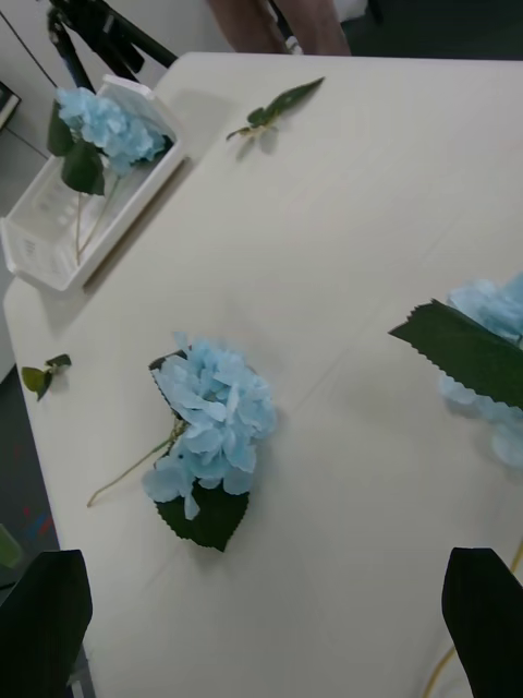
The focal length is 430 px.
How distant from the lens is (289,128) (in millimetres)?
595

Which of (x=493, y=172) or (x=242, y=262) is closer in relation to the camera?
(x=493, y=172)

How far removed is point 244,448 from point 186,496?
6.4 cm

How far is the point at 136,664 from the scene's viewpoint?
0.390 meters

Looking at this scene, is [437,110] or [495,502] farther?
[437,110]

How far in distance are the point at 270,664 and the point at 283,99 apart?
0.673 metres

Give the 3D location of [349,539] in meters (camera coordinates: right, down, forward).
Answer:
(0.071, 0.144, 0.324)

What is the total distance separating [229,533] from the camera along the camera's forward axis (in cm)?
38.0

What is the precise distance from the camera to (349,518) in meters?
0.331

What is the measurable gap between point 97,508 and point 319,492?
0.299m

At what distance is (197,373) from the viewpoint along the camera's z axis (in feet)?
1.321

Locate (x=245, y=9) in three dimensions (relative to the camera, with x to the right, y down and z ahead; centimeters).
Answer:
(-3.3, -110.6, 137.2)

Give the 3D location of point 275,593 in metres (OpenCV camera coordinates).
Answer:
(0.015, 0.195, 0.341)

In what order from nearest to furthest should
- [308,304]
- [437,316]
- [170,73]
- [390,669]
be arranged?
[437,316] → [390,669] → [308,304] → [170,73]

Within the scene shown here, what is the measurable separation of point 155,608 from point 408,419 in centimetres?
29.5

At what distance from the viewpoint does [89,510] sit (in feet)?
1.700

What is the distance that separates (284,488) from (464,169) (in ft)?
1.102

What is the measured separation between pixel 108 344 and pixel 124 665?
407mm

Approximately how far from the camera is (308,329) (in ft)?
1.410

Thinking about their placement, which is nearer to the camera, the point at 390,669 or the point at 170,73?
the point at 390,669

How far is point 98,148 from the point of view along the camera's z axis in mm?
727

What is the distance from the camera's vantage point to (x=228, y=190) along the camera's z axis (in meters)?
0.622

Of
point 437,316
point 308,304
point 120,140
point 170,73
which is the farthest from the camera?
point 170,73
